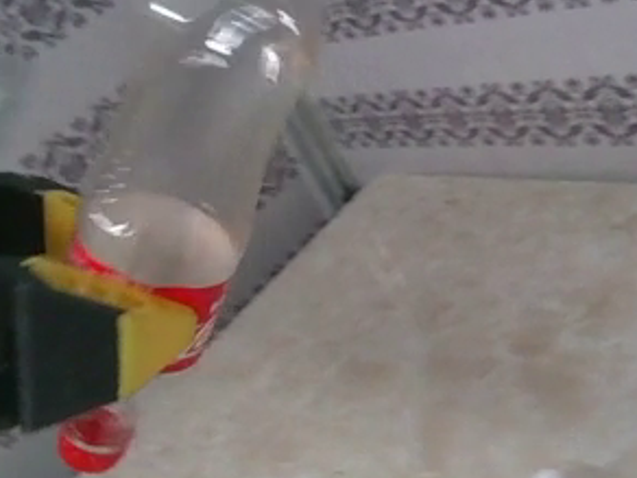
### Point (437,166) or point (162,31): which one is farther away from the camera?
point (437,166)

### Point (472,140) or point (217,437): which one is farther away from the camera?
point (472,140)

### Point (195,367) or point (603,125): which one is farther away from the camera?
point (195,367)

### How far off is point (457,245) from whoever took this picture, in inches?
31.6

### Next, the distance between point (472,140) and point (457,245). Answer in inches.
4.8

